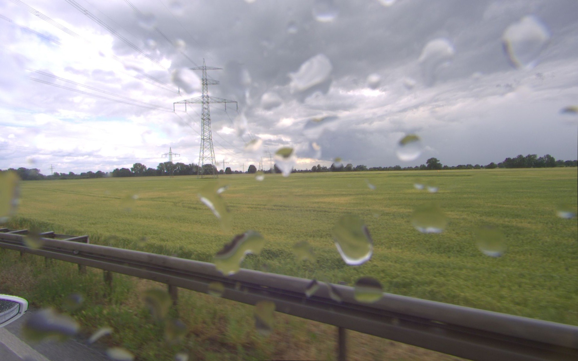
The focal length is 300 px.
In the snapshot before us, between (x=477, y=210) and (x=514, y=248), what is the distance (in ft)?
35.9

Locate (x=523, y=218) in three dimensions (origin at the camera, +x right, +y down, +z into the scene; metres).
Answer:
(12.79, 1.73, 16.16)

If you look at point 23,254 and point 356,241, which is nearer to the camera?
point 23,254

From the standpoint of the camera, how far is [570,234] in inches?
462

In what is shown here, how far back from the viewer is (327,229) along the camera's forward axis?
13.1m

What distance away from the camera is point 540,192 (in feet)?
106

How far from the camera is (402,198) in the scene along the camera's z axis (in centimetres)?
2810

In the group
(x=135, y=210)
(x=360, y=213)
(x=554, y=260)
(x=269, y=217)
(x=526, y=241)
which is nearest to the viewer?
(x=554, y=260)

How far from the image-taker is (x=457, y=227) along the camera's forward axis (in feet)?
44.8

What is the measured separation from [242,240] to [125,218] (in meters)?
10.7

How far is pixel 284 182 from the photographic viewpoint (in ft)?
258

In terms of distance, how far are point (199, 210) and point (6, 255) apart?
15633 millimetres

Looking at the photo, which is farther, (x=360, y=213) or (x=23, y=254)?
(x=360, y=213)

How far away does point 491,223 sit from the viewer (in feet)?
47.2

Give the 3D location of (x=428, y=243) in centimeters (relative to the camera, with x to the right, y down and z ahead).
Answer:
(497, 199, 1059)

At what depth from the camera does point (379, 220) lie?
15.8 meters

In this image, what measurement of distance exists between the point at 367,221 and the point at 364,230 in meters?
2.95

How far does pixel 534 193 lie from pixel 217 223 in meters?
34.0

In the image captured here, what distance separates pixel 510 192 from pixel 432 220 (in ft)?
83.4

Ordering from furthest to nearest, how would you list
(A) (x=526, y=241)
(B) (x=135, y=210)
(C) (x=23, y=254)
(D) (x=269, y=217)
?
(B) (x=135, y=210) → (D) (x=269, y=217) → (A) (x=526, y=241) → (C) (x=23, y=254)

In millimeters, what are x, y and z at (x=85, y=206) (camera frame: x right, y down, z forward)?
(-17069, 1668, 24673)

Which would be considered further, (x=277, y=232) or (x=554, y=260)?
(x=277, y=232)

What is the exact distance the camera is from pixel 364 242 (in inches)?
433
